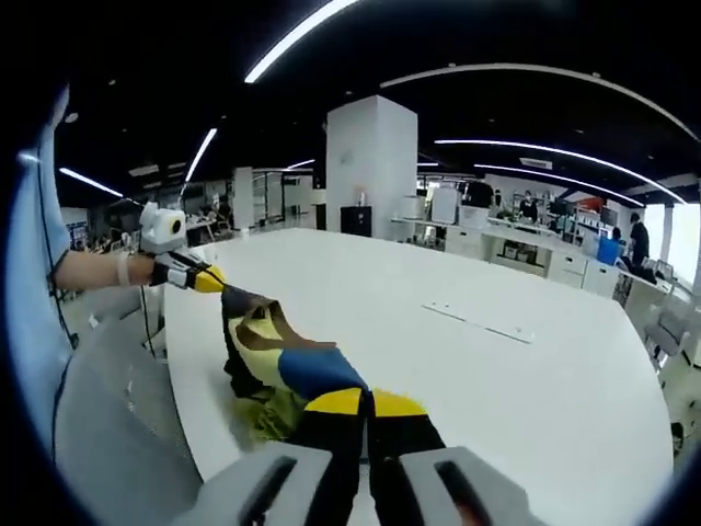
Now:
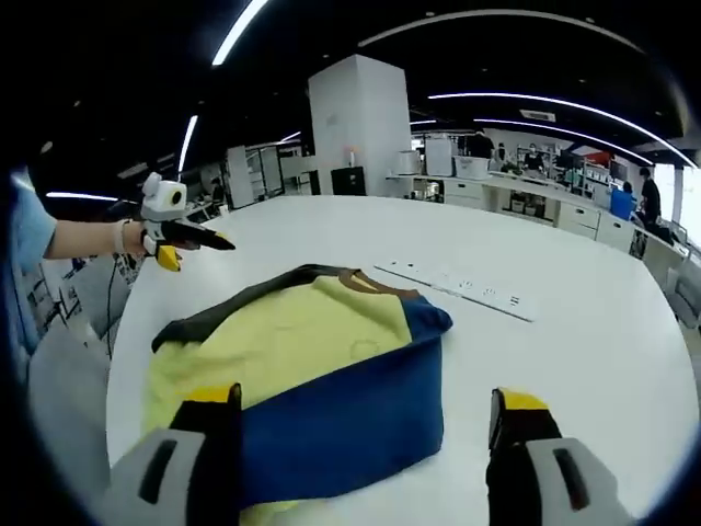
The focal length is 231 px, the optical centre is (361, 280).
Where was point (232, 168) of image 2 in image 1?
[237, 188]
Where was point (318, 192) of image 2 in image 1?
[323, 227]
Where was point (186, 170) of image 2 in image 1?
[193, 181]
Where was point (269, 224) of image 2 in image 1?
[304, 255]
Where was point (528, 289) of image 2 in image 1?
[525, 322]
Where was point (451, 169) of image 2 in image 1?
[454, 217]
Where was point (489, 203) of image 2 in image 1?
[485, 250]
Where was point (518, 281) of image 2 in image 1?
[519, 317]
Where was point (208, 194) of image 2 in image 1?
[212, 210]
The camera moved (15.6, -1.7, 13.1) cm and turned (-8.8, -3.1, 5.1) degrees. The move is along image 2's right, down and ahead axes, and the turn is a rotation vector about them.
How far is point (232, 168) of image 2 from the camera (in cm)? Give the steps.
In image 1: (237, 188)
Lens distortion: too large to triangulate
Estimated depth ≈ 492.1 cm
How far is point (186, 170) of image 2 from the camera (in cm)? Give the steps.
In image 1: (193, 181)
Lens distortion: too large to triangulate
Estimated depth ≈ 412.1 cm
